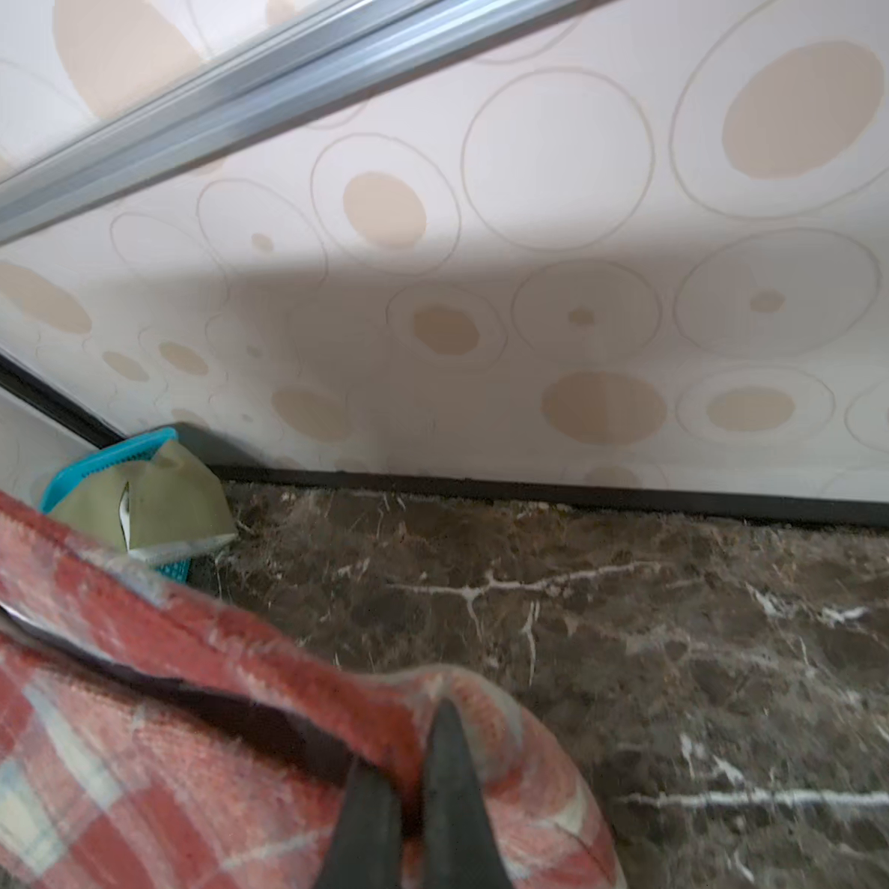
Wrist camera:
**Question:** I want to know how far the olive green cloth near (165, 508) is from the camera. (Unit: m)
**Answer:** 0.609m.

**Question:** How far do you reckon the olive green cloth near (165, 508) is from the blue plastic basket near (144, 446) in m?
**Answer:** 0.157m.

